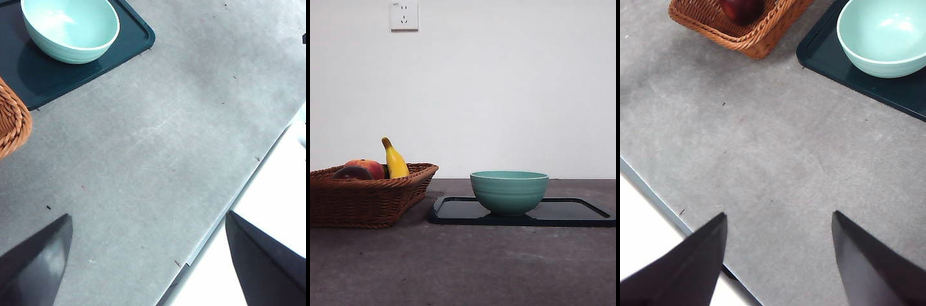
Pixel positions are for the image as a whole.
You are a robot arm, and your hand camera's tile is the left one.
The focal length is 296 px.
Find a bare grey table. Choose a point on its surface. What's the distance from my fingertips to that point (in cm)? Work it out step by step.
Where the fingertips would meet: at (152, 220), depth ≈ 12.3 cm
Bare grey table: at (151, 142), depth ≈ 40.6 cm
Forward = object depth − fingertip depth = 40.6 − 12.3 = 28.3 cm
Right of the fingertips ≈ 0.1 cm
Down from the fingertips ≈ -3.9 cm
Distance = √(forward² + right² + down²) = √(28.3² + 0.1² + (-3.9)²) = 28.6 cm
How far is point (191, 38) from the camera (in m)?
0.541
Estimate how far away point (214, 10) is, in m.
0.609
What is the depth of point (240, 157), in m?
0.457
